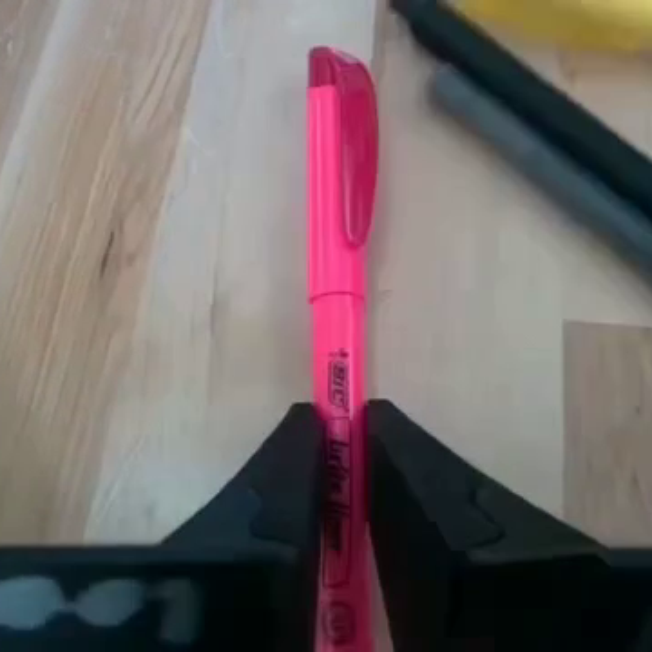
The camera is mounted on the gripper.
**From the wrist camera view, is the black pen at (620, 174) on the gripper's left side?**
No

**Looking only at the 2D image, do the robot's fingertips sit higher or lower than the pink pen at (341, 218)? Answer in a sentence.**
The robot's fingertips are lower in the 2D image.

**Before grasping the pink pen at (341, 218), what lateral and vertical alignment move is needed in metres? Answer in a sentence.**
It needs 0.002 metres to the left and 0.038 metres up.

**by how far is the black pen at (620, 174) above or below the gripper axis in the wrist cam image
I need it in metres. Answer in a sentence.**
That's 0.046 metres up, gripper frame.

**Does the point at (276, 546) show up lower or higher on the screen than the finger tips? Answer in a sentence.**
In the shot, the point at (276, 546) appears lower than the finger tips.

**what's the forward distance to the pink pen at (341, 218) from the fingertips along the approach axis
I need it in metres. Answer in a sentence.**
It's 0.011 metres.

